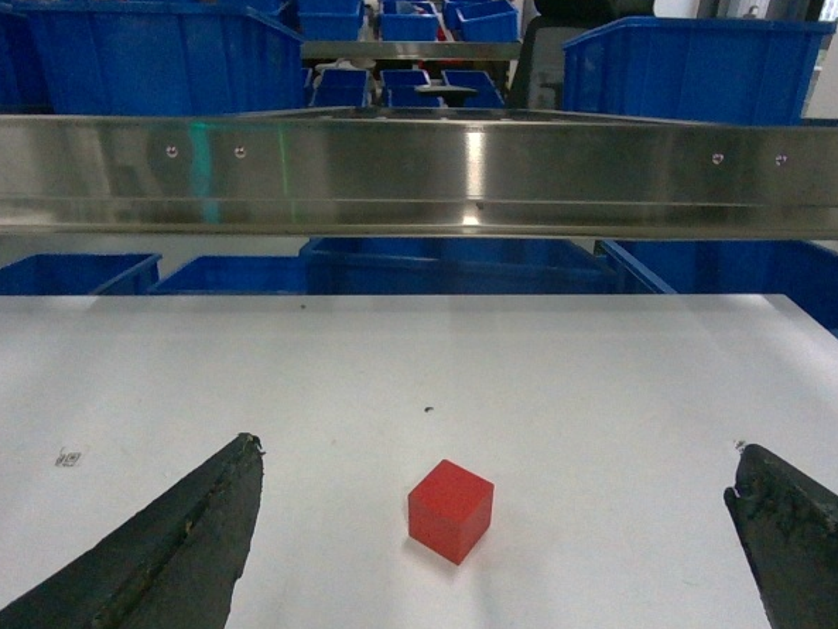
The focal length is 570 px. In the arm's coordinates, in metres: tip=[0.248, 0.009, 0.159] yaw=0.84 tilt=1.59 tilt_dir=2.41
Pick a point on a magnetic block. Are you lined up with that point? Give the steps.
Magnetic block: pixel (451, 509)
Going straight down, the gripper lands: below the image
Offset right in the image ~ -0.007 m
Offset up in the image ~ 0.141 m
Image right, in the arm's axes = (cos(yaw), sin(yaw)) = (cos(0.84), sin(0.84)) = (0.667, 0.745)
Image up, in the arm's axes = (-sin(yaw), cos(yaw)) = (-0.745, 0.667)
Move = offset right * image right + offset up * image up = -0.007 * (0.667, 0.745) + 0.141 * (-0.745, 0.667) = (-0.110, 0.089) m
New position = tip + move = (0.248, 0.009) + (-0.110, 0.089) = (0.138, 0.098) m
Distance to move = sqrt((-0.110)**2 + 0.089**2) = 0.141 m
Lined up (within 0.02 m)? 0.141 >= 0.02, so no
